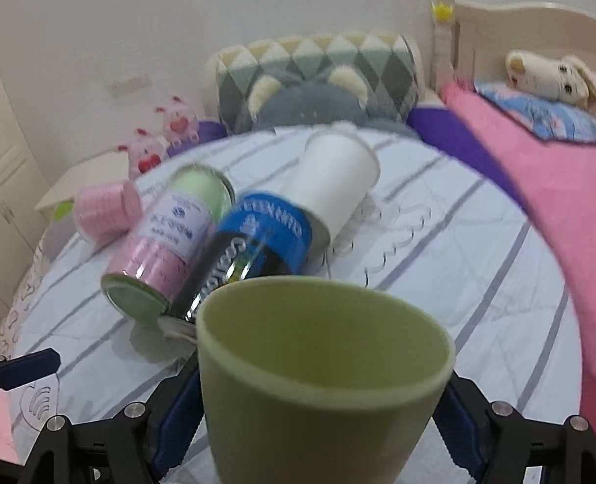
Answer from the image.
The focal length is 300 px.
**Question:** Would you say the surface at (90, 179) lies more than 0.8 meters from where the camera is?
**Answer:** Yes

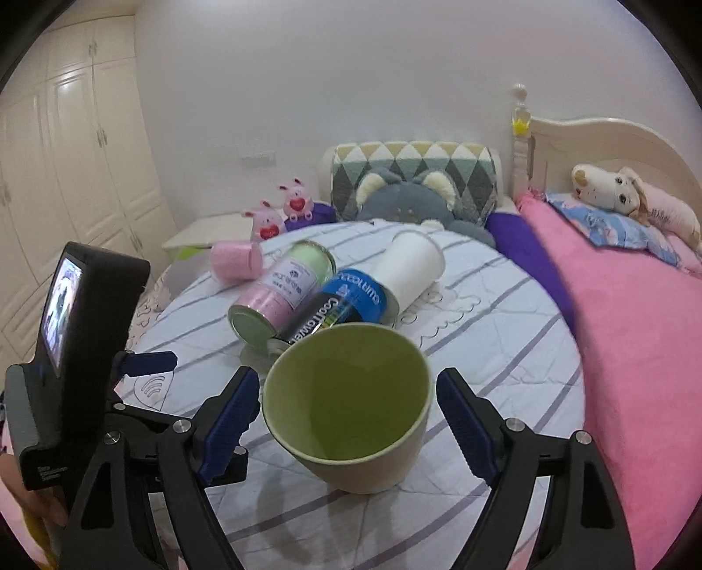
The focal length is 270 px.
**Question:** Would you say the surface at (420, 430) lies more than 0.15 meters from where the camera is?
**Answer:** No

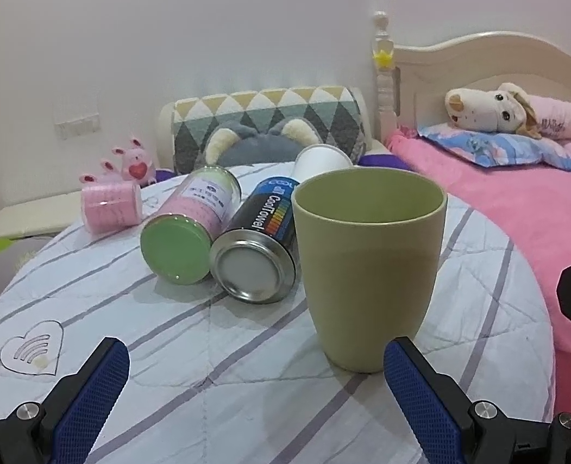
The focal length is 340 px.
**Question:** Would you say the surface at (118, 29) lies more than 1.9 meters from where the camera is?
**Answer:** No

